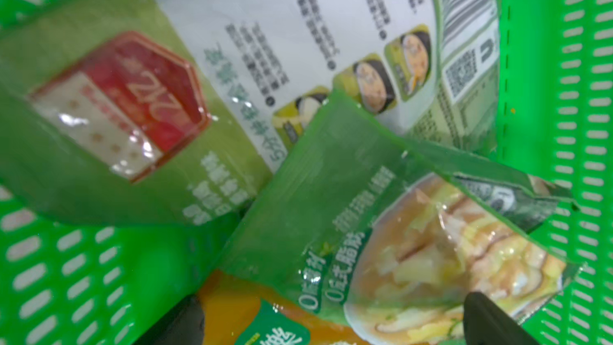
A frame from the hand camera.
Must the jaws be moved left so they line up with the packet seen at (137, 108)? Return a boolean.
True
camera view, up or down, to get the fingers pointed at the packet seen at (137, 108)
Up
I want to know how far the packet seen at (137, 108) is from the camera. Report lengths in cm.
Around 5.8 centimetres
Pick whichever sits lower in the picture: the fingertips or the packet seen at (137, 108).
The fingertips
